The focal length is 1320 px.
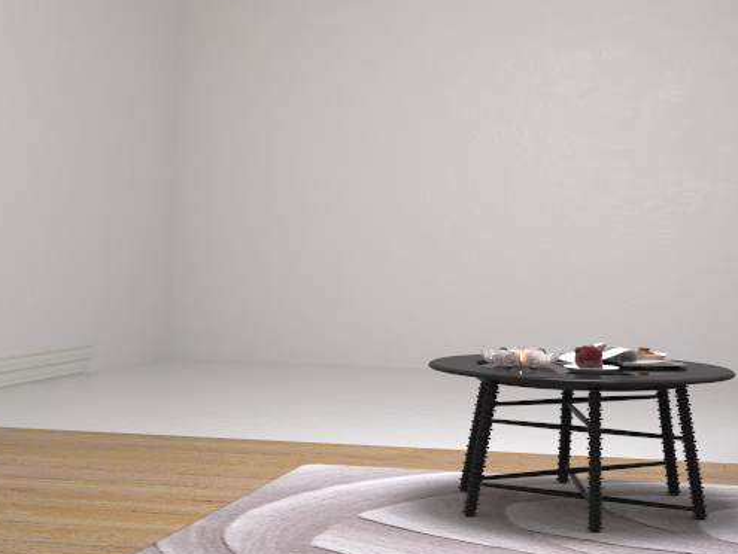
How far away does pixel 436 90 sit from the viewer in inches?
355

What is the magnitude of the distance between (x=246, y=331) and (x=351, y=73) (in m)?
1.93

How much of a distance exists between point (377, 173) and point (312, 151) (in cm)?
49

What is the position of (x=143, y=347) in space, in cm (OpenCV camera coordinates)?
(-149, 47, 907)

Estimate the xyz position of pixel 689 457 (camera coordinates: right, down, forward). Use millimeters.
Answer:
(948, 537, 3861)

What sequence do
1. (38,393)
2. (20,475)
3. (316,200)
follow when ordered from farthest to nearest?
(316,200), (38,393), (20,475)

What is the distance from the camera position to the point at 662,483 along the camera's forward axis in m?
4.48

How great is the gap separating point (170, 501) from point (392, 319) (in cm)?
504

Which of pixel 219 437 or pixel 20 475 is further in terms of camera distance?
pixel 219 437

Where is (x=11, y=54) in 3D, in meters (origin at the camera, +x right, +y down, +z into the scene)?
(-1.89, -1.19, 7.22)

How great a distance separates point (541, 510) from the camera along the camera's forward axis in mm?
3983

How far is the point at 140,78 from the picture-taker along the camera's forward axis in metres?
8.83

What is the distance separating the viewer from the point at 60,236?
7855 millimetres

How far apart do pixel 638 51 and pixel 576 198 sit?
1.08 m

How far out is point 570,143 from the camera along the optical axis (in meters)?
8.79

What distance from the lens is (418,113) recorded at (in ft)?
29.7

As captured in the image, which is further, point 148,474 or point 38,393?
point 38,393

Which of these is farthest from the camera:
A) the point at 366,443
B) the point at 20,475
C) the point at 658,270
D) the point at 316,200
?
the point at 316,200

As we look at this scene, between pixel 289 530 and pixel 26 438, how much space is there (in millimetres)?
2077

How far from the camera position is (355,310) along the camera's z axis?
9.16 meters

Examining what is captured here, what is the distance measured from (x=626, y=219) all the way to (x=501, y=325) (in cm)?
111

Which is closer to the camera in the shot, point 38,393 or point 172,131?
point 38,393

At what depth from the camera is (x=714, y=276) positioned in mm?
8568
